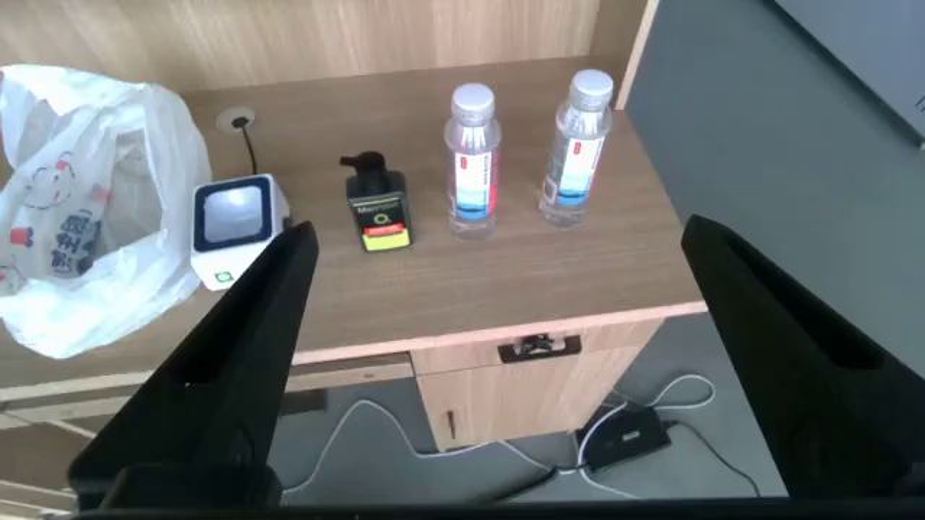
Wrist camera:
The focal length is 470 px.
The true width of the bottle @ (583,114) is 4.9 centimetres.
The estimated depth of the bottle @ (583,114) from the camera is 46.0 centimetres.
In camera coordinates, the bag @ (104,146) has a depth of 61.7 centimetres.
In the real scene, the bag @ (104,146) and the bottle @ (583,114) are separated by 61.1 centimetres, point to point.
